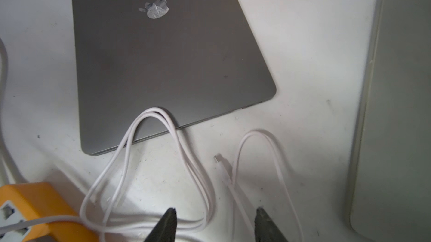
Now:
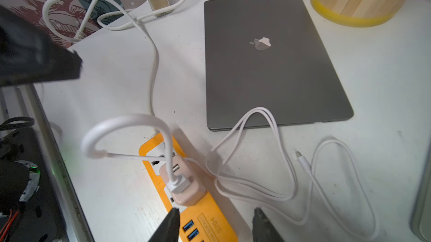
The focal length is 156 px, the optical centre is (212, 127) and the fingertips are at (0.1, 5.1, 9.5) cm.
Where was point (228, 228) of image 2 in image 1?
out of view
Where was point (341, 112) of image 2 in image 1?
[262, 91]
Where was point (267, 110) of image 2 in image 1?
[162, 111]
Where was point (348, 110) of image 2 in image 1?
[270, 86]
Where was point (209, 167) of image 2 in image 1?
[90, 216]
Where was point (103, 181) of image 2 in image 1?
out of view
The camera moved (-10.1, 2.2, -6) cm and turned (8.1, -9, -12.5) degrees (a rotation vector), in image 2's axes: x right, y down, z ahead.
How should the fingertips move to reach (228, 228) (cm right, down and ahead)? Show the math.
Same point in image 1: out of view, so can't triangulate
Depth ≈ 16.4 cm
Right of the camera ≈ 1.6 cm
Down from the camera ≈ 9.9 cm
From the fingertips = (right, down, depth) − fingertips = (1.6, 9.9, 16.4) − (0.1, 5.1, 9.5) = (1.5, 4.8, 6.9) cm
Between the fingers? no
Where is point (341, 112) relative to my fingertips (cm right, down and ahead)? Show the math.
Same point in image 1: (262, 91)
Lens distortion: small
Corrected for the turn = (262, 91) rotated by (-8.1, 9, 12.5) degrees = (294, 127)
Shift in x = 294 − 341 = -47 px
Pixels from centre = 294 − 212 = 82 px
Depth = (focal length × move right − pixels from centre × move ahead) ÷ shift = (156 × (-10.1) − 82 × (-6)) ÷ (-47) = (-1575.6 − (-492)) ÷ (-47) = -1083.6 ÷ (-47) = 23.1 cm
Right of the camera ≈ 19.2 cm
Down from the camera ≈ -2.1 cm
From the fingertips = (right, down, depth) − fingertips = (19.2, -2.1, 23.1) − (0.1, 5.1, 9.5) = (19.1, -7.2, 13.6) cm
Between the fingers? no
